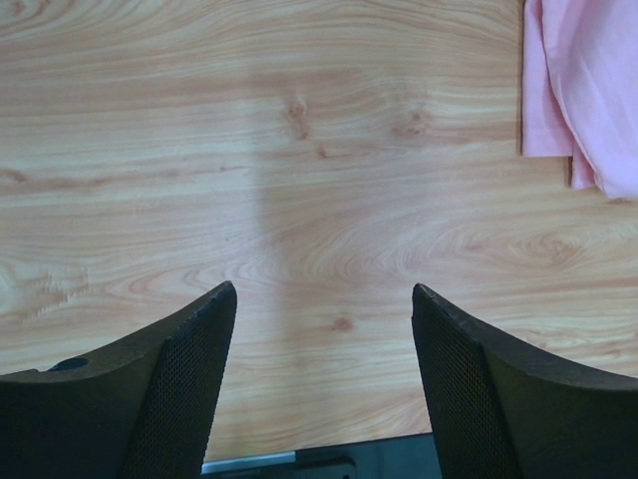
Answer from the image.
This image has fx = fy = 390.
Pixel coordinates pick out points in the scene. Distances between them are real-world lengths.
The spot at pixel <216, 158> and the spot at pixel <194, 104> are 41 mm apart.
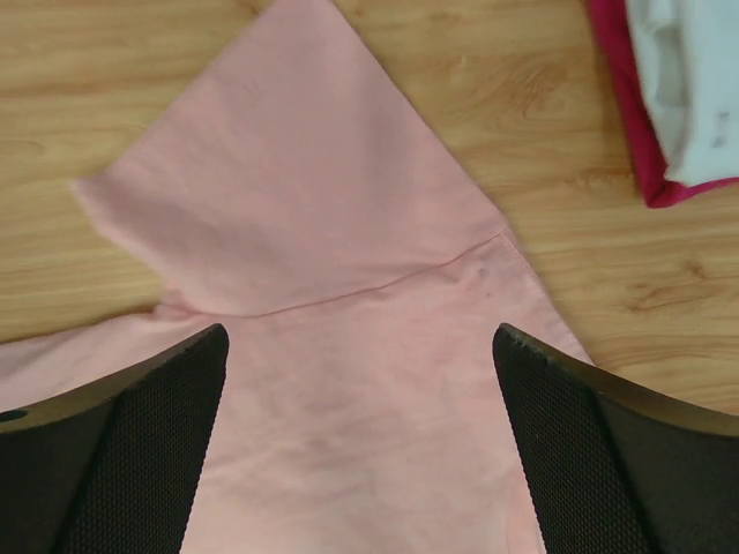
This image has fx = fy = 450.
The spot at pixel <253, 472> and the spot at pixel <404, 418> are 113 mm apart.
